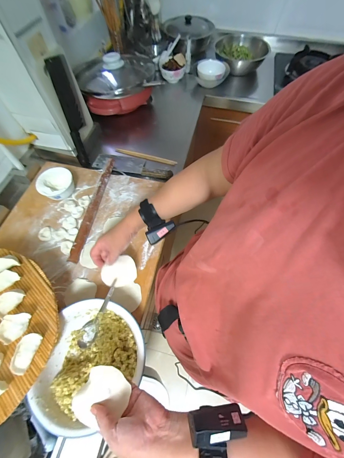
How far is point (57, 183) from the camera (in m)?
0.603
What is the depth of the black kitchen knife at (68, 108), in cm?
65.3
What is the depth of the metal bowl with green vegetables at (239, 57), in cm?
102.1
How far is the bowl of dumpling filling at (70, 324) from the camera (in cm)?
42.1
